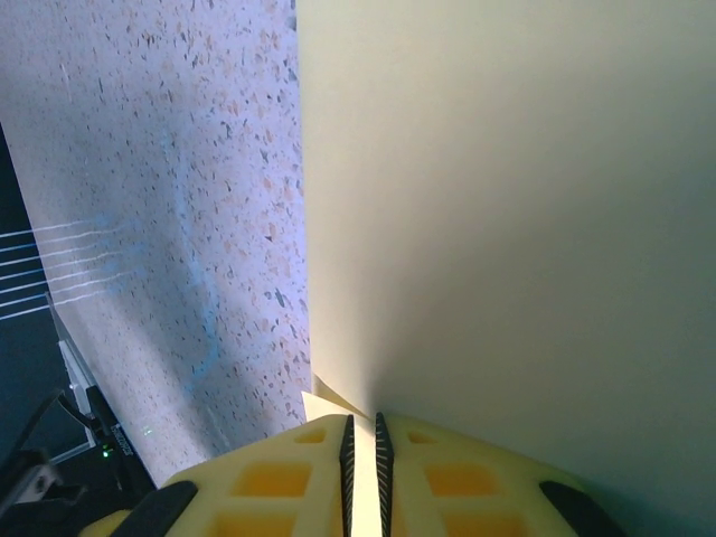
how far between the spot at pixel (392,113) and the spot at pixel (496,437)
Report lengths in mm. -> 57
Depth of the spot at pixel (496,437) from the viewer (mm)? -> 74
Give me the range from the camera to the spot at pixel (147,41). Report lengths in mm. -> 135
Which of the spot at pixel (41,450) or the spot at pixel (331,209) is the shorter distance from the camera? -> spot at pixel (331,209)
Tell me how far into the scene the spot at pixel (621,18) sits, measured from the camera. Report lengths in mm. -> 45
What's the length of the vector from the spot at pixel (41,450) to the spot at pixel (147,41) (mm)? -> 158
